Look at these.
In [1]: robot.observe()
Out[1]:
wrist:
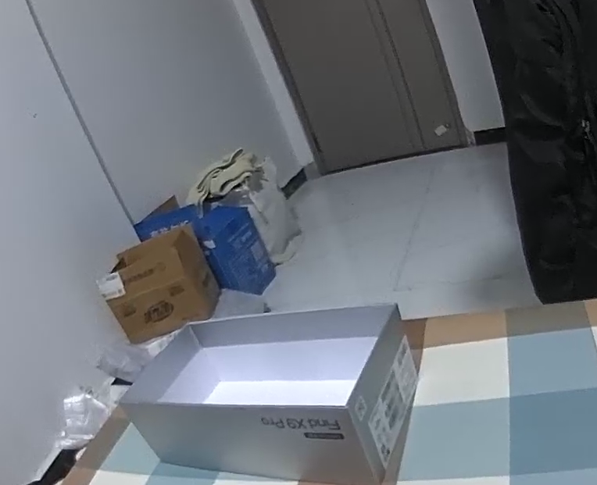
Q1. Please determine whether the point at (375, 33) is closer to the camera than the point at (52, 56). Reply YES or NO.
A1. NO

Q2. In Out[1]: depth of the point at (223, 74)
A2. The depth is 7.3 ft.

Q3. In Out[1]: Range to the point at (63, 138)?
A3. The camera is 4.3 ft from the point at (63, 138).

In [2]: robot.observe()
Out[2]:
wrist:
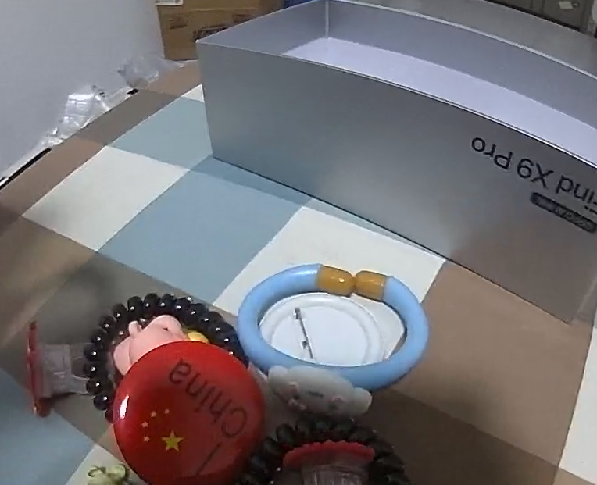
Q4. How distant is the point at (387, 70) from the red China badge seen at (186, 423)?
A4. Best guess: 0.7 ft.

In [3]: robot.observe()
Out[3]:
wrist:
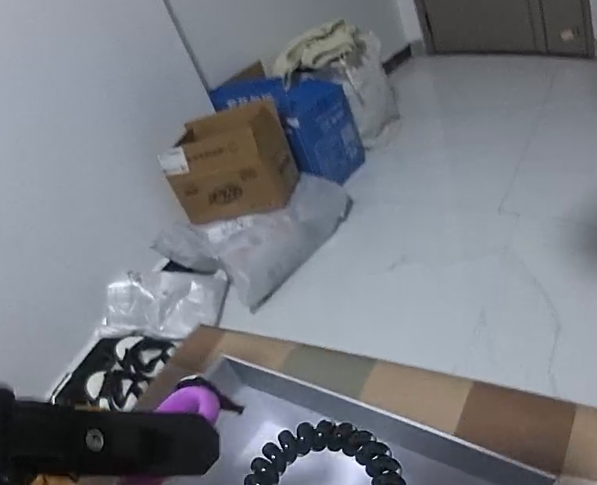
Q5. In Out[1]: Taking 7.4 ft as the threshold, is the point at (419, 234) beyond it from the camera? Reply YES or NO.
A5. NO

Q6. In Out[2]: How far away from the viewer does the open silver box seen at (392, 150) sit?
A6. Approximately 0.6 ft.

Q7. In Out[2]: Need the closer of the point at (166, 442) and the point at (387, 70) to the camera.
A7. The point at (166, 442) is nearer the lens.

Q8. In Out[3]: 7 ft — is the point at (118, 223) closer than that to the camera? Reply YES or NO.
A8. YES

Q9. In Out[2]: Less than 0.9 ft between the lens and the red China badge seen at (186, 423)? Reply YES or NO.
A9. YES

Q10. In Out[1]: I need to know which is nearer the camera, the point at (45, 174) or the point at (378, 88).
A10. The point at (45, 174) is the nearer one.

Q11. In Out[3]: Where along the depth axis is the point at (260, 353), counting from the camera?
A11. Looks like 1.1 ft.

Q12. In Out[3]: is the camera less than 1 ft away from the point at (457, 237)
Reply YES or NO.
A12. NO

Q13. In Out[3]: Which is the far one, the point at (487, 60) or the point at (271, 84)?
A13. The point at (487, 60) is more distant.

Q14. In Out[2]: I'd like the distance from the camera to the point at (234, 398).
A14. About 0.4 ft from the camera.

